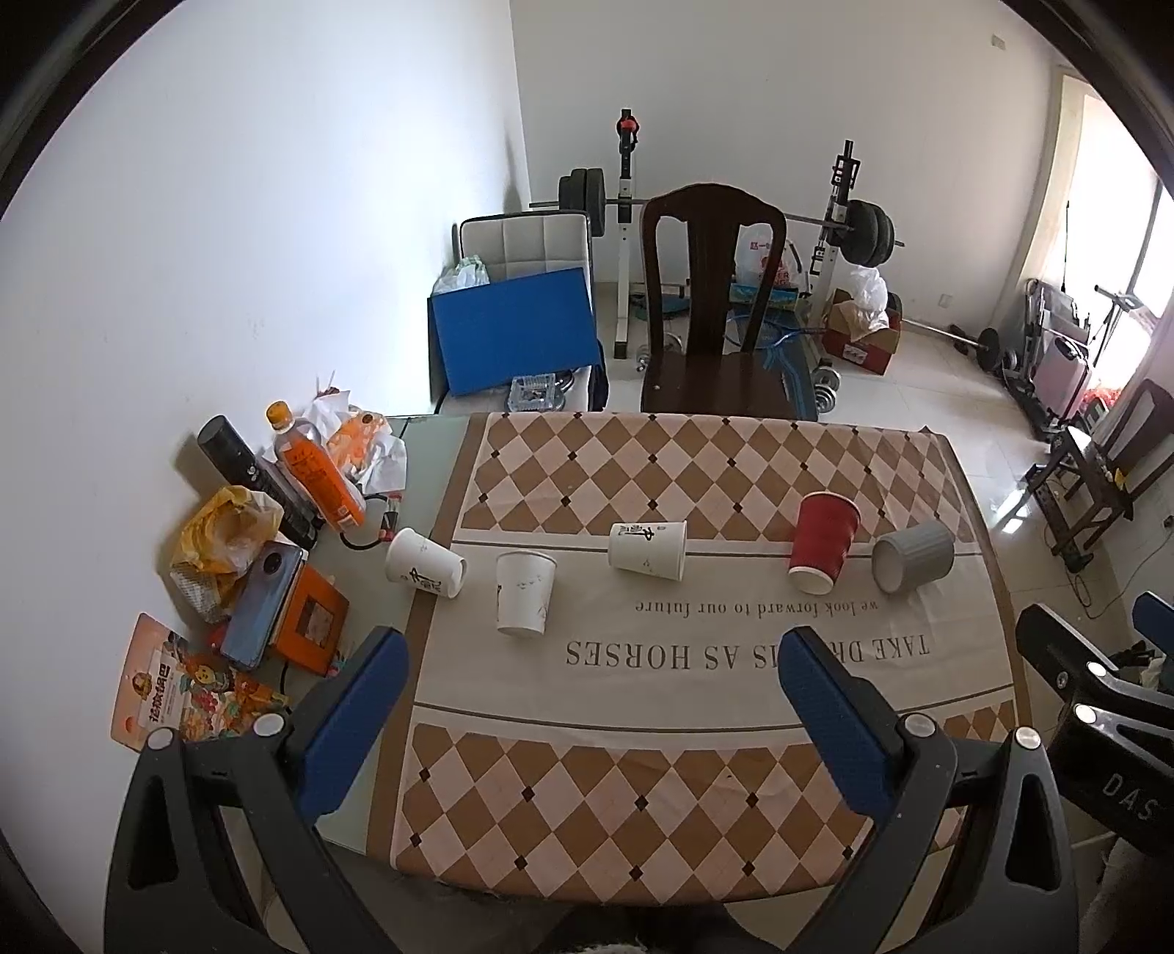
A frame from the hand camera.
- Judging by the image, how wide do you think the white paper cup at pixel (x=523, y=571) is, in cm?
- 6.0 centimetres
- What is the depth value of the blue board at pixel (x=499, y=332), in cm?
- 116.4 centimetres
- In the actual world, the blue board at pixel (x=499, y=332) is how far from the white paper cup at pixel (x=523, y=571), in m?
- 0.868 metres
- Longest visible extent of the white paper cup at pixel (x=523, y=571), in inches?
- 3.8 inches
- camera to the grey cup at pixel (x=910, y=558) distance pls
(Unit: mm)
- 465 millimetres
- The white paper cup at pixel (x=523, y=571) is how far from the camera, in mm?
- 505 millimetres
